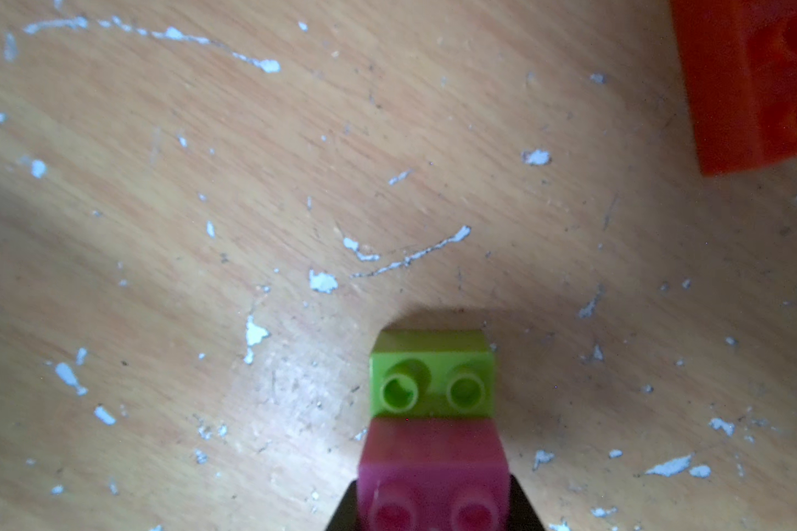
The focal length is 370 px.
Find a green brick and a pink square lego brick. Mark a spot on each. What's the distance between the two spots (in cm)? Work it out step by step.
Green brick: pixel (431, 384), depth ≈ 9.2 cm
Pink square lego brick: pixel (433, 525), depth ≈ 7.6 cm
Difference across the image ≈ 2.3 cm
Depth difference = 9.2 − 7.6 = 1.6 cm
Total distance = √(difference across the image² + depth difference²) = √(2.3² + 1.6²) = 2.8 cm
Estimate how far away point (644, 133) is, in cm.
10.4
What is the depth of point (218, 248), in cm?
10.7
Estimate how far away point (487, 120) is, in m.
0.103
